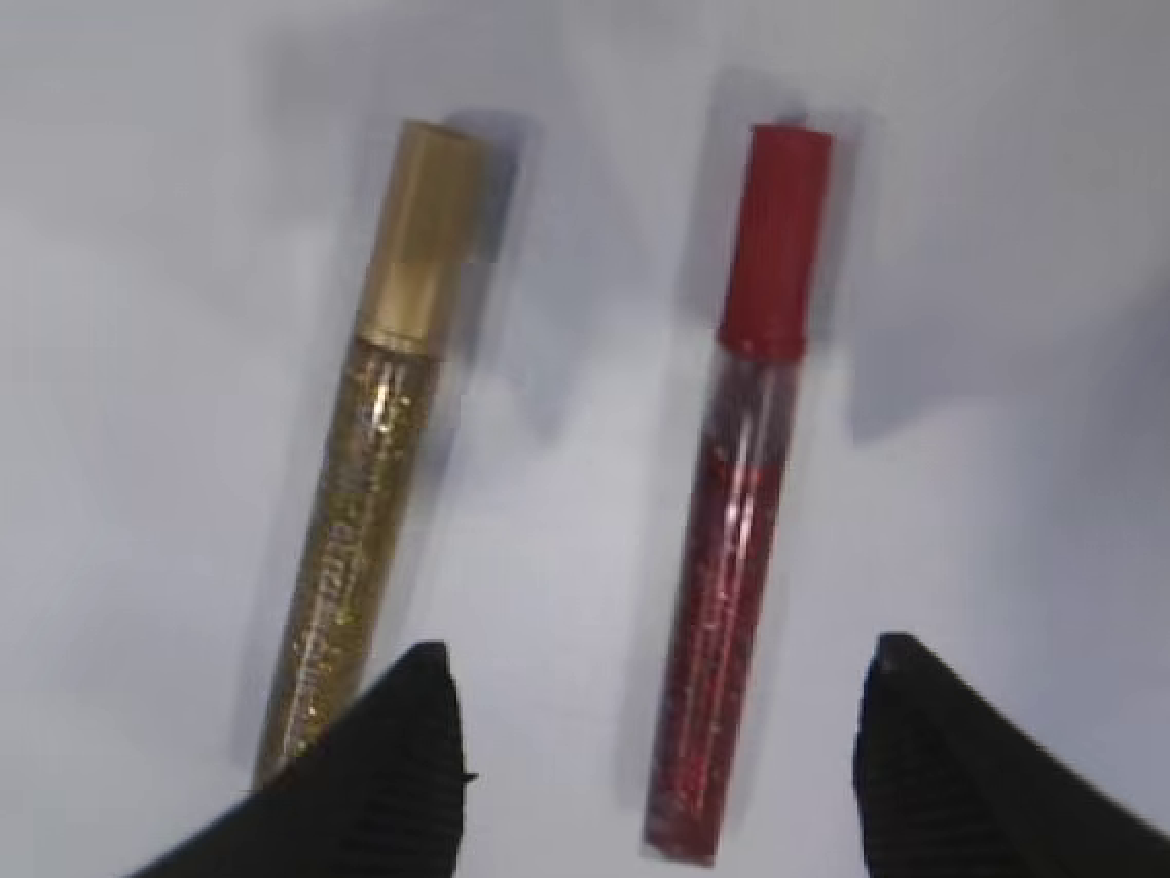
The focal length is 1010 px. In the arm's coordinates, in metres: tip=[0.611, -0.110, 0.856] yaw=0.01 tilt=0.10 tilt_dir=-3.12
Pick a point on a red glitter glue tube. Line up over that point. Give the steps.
Red glitter glue tube: pixel (728, 506)
Where the gripper would land: (678, 476)
Offset right in the image ≈ 0.008 m
Offset up in the image ≈ 0.000 m
Image right, in the arm's axes = (cos(yaw), sin(yaw)) = (cos(0.01), sin(0.01)) = (1.000, 0.010)
Image up, in the arm's axes = (-sin(yaw), cos(yaw)) = (-0.010, 1.000)
Move = offset right · image right + offset up · image up = 0.008 · (1.000, 0.010) + 0.000 · (-0.010, 1.000) = (0.008, 0.000) m
New position = tip + move = (0.611, -0.110) + (0.008, 0.000) = (0.619, -0.110) m
Distance to move = √(0.008² + 0.000²) = 0.008 m
Lined up before the move (within 0.02 m)? 0.008 < 0.02, so yes
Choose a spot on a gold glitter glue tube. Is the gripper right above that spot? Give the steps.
Gold glitter glue tube: pixel (371, 463)
Where the gripper would land: (678, 476)
Offset right in the image ≈ -0.048 m
Offset up in the image ≈ 0.005 m
Image right, in the arm's axes = (cos(yaw), sin(yaw)) = (cos(0.01), sin(0.01)) = (1.000, 0.010)
Image up, in the arm's axes = (-sin(yaw), cos(yaw)) = (-0.010, 1.000)
Move = offset right · image right + offset up · image up = -0.048 · (1.000, 0.010) + 0.005 · (-0.010, 1.000) = (-0.048, 0.005) m
New position = tip + move = (0.611, -0.110) + (-0.048, 0.005) = (0.563, -0.105) m
Distance to move = √((-0.048)² + 0.005²) = 0.048 m
Lined up (within 0.02 m)? 0.048 ≥ 0.02, so no
